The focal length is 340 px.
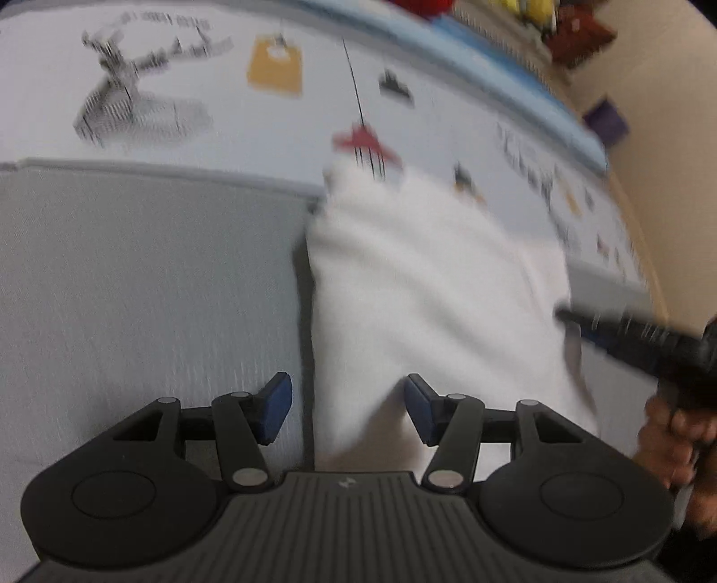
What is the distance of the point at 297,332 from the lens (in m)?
0.21

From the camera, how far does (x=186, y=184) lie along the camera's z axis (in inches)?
8.17

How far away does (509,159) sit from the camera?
468 mm

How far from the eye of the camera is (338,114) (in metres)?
0.31

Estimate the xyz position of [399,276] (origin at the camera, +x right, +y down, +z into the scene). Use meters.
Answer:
(0.027, -0.012, 0.180)

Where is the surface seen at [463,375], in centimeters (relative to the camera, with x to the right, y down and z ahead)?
(6.6, 4.4, 18.2)

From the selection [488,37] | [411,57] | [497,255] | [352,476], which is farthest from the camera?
[488,37]

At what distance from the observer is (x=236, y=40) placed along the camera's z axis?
0.29 meters

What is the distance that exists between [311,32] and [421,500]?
531 mm

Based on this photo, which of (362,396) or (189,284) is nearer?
(362,396)

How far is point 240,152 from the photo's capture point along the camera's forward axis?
0.24 metres

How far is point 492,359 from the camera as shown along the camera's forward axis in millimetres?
192

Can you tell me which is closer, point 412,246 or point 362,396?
point 362,396

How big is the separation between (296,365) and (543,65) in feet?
5.54

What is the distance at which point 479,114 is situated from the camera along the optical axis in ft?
1.62

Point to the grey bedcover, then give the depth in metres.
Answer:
(148, 292), 0.174 metres

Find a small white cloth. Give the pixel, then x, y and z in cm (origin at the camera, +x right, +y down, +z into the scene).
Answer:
(426, 278), at (4.4, -1.2, 18.5)

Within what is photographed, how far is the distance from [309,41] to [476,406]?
47.1 centimetres

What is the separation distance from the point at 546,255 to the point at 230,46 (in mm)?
398
